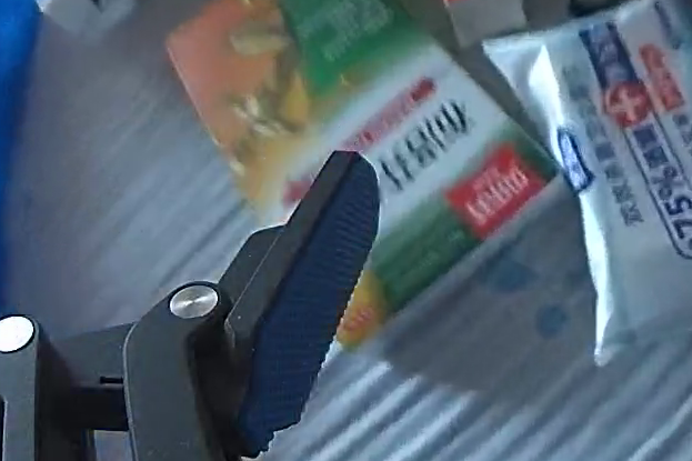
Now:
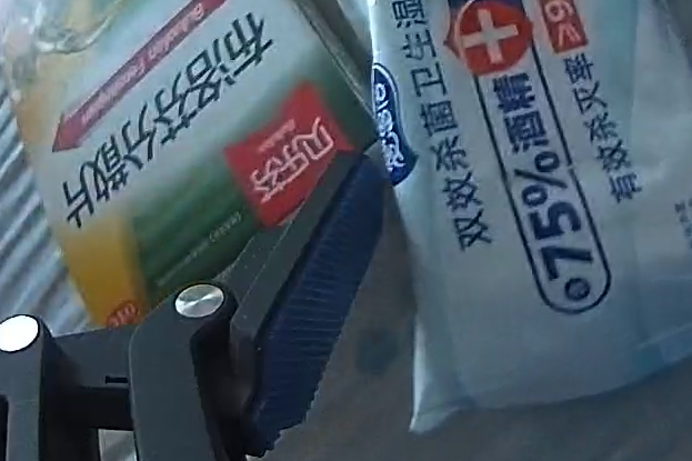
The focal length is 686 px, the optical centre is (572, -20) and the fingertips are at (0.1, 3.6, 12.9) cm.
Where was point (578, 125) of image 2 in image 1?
[685, 151]
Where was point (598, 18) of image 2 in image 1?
[689, 90]
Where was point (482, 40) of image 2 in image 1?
[623, 107]
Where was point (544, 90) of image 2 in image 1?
[663, 133]
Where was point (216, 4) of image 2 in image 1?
[424, 98]
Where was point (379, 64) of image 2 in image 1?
[562, 126]
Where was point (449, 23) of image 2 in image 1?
[603, 99]
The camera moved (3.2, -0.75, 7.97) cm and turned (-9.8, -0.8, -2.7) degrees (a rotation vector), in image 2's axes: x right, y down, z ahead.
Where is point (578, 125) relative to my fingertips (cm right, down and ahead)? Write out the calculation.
Same point in image 1: (685, 151)
Lens distortion: small
With the camera's turn undone = (685, 151) rotated by (9.8, 0.8, 2.7) degrees = (686, 36)
Parallax in x = 686 - 578 = 108 px
Pixels from centre = 686 - 572 = 114 px
Depth = (focal length · move right - pixels from centre · move ahead) / parallax = (686 · 3.2 - 114 · 7.97) / 108 = (2195.2 - 908.58) / 108 = 1286.62 / 108 = 11.9 cm
Right of the camera = (x - centre x) · depth / focal length = (578 - 572) · 11.9 / 686 = 0.1 cm
Down from the camera = (y - centre y) · depth / focal length = (125 - (-20)) · 11.9 / 686 = 2.5 cm
From the fingertips = (right, down, depth) - fingertips = (0.1, 2.5, 11.9) - (0.1, 3.6, 12.9) = (0.0, -1.1, -1.0) cm
Would the fingertips close on that exact spot? maybe
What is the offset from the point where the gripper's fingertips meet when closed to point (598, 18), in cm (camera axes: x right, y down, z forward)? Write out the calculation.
Same point in image 1: (689, 90)
Lens distortion: small
With the camera's turn undone = (689, 90) rotated by (9.8, 0.8, 2.7) degrees = (695, -23)
Parallax in x = 695 - 598 = 97 px
Pixels from centre = 695 - 572 = 123 px
Depth = (focal length · move right - pixels from centre · move ahead) / parallax = (686 · 3.2 - 123 · 7.97) / 97 = (2195.2 - 980.31) / 97 = 1214.89 / 97 = 12.5 cm
Right of the camera = (x - centre x) · depth / focal length = (598 - 572) · 12.5 / 686 = 0.5 cm
Down from the camera = (y - centre y) · depth / focal length = (18 - (-20)) · 12.5 / 686 = 0.7 cm
From the fingertips = (right, down, depth) - fingertips = (0.5, 0.7, 12.5) - (0.1, 3.6, 12.9) = (0.4, -2.9, -0.4) cm
Would the fingertips close on that exact spot? no
